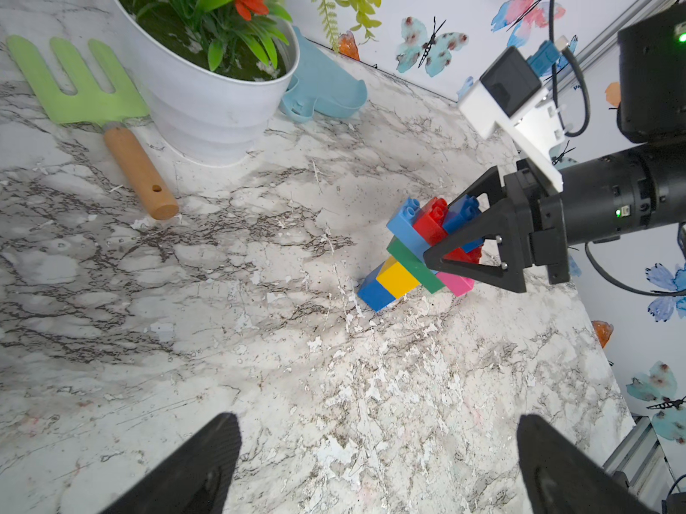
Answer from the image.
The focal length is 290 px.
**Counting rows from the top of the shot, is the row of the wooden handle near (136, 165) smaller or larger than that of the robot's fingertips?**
smaller

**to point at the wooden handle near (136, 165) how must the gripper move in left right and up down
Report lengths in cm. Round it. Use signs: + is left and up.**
[20, 5]

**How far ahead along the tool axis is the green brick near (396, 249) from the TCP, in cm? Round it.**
17

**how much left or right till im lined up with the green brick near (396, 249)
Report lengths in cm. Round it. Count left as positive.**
-2

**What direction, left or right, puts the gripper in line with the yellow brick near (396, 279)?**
right

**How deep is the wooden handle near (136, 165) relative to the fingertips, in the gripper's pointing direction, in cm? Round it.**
19

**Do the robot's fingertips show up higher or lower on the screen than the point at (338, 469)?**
higher

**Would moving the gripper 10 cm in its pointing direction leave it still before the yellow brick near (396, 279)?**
yes

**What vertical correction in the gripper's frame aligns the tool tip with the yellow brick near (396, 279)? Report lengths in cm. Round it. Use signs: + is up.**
-5

